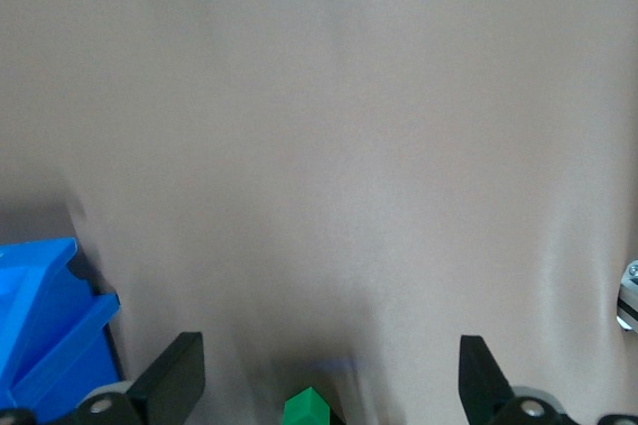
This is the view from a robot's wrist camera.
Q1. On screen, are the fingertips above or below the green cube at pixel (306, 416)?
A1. In the picture, the fingertips are above the green cube at pixel (306, 416).

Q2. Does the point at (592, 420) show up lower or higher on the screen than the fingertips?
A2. In the picture, the point at (592, 420) appears lower than the fingertips.

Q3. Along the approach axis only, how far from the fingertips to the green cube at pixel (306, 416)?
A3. 24.3 cm from the fingertips.

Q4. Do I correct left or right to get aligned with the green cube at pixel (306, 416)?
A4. Confirmed: left.

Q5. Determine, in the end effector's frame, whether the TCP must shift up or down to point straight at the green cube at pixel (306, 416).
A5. Move the gripper down.

